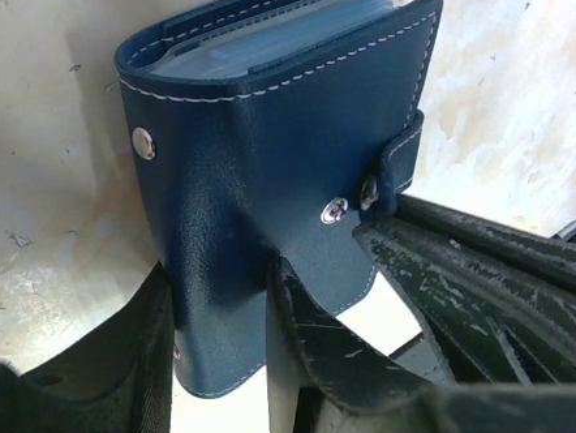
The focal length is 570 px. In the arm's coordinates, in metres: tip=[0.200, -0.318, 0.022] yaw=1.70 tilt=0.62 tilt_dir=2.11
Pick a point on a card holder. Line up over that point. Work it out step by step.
Card holder: at (278, 146)
Going straight down, the gripper lands at: (224, 271)
Gap right in the image ~ 0.003 m
Gap up in the image ~ 0.046 m
Image right, in the arm's axes = (cos(yaw), sin(yaw)) = (cos(1.70), sin(1.70)) = (-0.129, 0.992)
Image up, in the arm's axes = (-sin(yaw), cos(yaw)) = (-0.992, -0.129)
Move = gap right * image right + gap up * image up = 0.003 * (-0.129, 0.992) + 0.046 * (-0.992, -0.129) = (-0.046, -0.003) m
Target = tip + move = (0.200, -0.318) + (-0.046, -0.003) = (0.154, -0.321) m
Length of the move = sqrt((-0.046)**2 + (-0.003)**2) = 0.046 m
Already lined up (within 0.02 m)? 0.046 >= 0.02, so no
